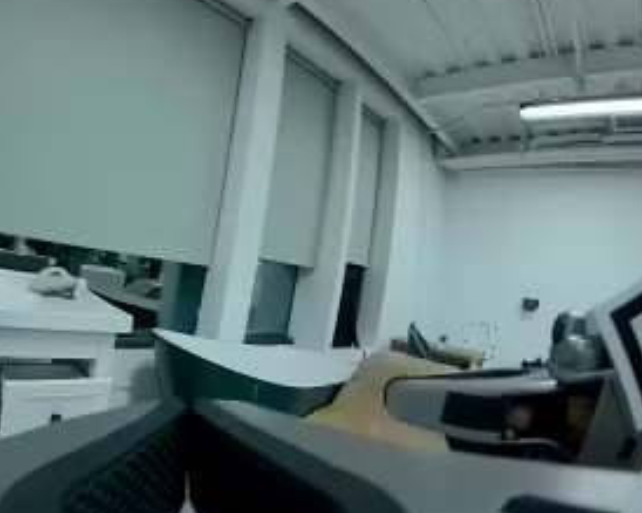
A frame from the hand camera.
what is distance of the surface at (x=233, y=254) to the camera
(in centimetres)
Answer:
195.2 centimetres or so.
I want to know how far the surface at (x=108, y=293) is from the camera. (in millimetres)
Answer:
Looks like 1812 millimetres.
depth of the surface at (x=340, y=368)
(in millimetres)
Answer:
Roughly 2281 millimetres.
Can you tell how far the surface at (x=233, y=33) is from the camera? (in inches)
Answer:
I'd say 79.4 inches.
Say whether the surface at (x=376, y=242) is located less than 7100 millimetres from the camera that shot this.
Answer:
yes
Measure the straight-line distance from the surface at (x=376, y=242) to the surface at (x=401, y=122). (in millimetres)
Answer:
Around 1244 millimetres, point to point.
